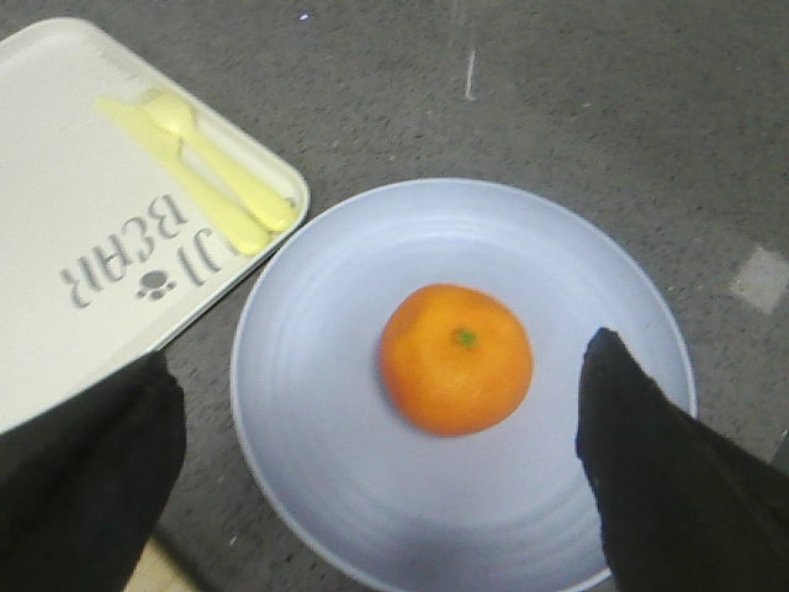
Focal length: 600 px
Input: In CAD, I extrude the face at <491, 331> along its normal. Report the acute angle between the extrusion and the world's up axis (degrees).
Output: 13
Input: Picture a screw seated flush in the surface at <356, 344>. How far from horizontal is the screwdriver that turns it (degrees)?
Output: 82
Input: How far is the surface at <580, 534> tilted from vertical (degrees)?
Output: 51
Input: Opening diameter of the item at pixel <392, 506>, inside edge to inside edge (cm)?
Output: 21
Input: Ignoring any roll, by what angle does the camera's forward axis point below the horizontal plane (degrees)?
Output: 62
